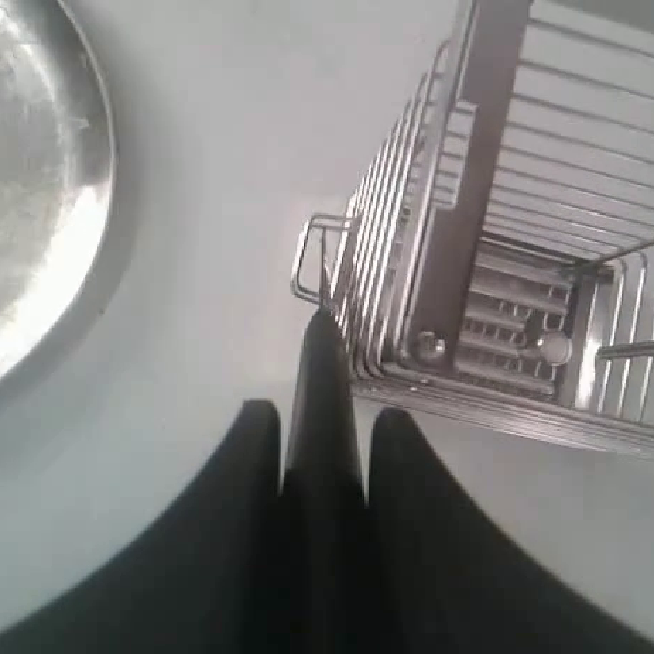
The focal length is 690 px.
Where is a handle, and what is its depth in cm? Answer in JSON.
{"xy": [321, 222], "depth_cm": 38.2}
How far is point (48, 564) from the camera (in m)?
0.327
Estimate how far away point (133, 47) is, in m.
0.383
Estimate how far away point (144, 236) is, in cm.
36.5
